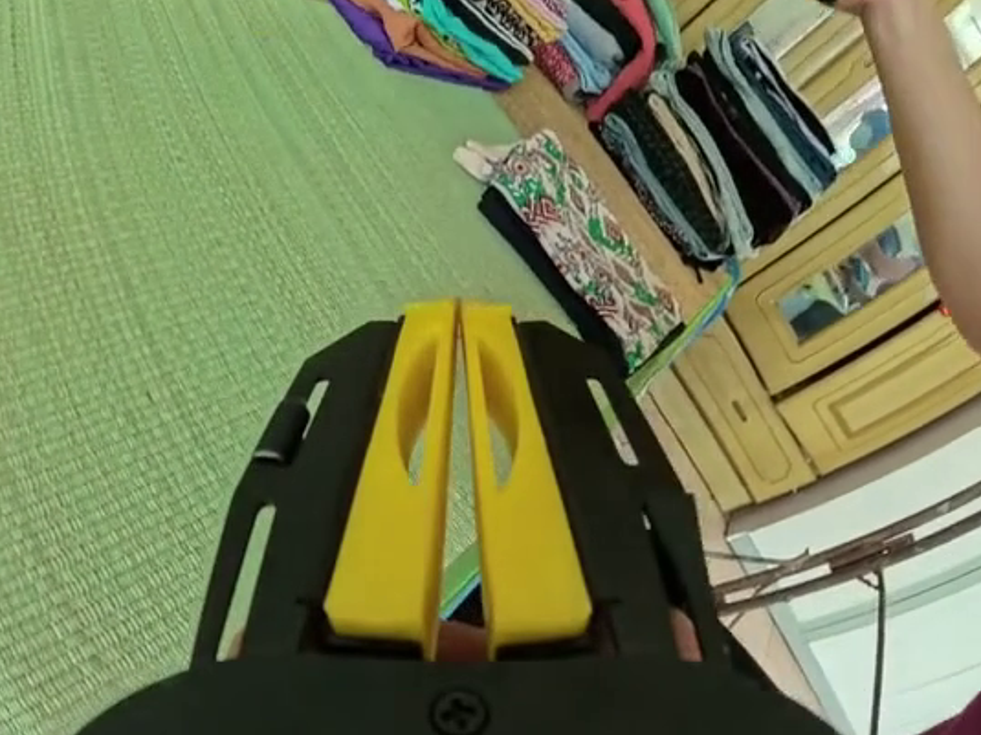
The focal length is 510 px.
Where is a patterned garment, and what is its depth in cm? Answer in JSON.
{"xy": [554, 197], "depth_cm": 84.0}
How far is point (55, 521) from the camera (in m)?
0.261
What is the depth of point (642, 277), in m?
0.954
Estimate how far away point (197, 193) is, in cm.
46.7
